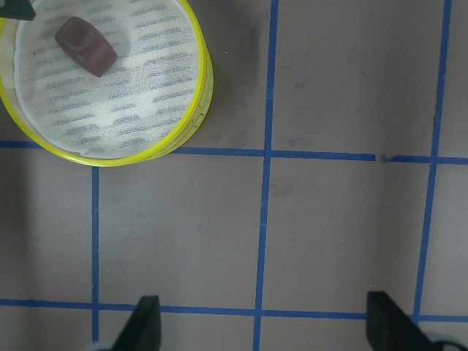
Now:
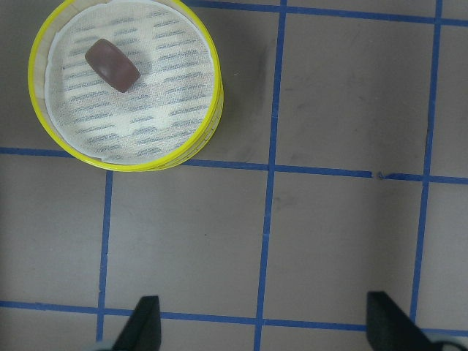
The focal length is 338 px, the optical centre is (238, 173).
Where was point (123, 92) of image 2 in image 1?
[100, 78]
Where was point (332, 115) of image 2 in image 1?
[332, 95]
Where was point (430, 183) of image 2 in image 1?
[438, 164]
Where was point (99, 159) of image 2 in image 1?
[78, 154]
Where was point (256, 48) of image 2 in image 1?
[247, 22]
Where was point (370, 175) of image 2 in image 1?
[373, 158]
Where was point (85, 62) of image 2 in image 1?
[57, 45]
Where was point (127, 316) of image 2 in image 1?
[123, 312]
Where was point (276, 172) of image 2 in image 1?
[272, 158]
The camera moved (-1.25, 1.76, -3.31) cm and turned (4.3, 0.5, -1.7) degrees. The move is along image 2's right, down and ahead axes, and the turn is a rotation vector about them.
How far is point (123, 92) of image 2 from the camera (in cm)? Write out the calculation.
Same point in image 1: (100, 78)
Lens distortion: small
With the camera's turn undone = (100, 78) rotated by (-4.3, -0.5, 1.7) degrees = (102, 101)
Shift in x = 102 - 123 = -21 px
Pixels from centre = 102 - 238 = -136 px
Depth = (focal length · move right - pixels from centre · move ahead) / shift = (338 · (-1.25) - (-136) · (-3.31)) / (-21) = (-422.5 - 450.16) / (-21) = -872.66 / (-21) = 41.6 cm
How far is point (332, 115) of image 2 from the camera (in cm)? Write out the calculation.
Same point in image 1: (332, 95)
Lens distortion: small
With the camera's turn undone = (332, 95) rotated by (-4.3, -0.5, 1.7) degrees = (329, 124)
Shift in y = 124 - 115 = 9 px, too small to triangulate
Depth by eye ≈ 51.0 cm
